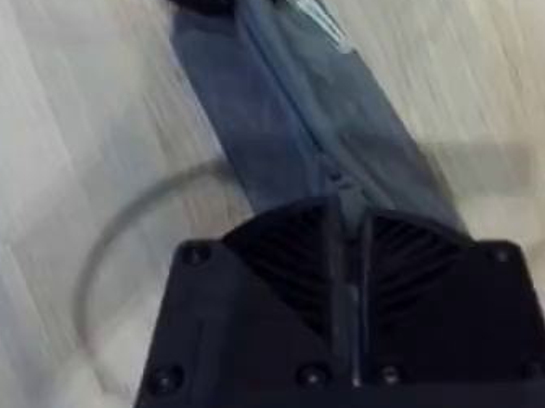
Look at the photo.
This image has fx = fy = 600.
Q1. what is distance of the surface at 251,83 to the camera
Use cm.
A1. 27.3 centimetres.

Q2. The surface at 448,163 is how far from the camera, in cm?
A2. 32.0 centimetres.

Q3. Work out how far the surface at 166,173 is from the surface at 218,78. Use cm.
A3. 6.3 centimetres.

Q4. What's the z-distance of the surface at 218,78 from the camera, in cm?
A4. 29.4 centimetres.

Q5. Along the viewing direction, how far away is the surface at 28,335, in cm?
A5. 34.0 centimetres.

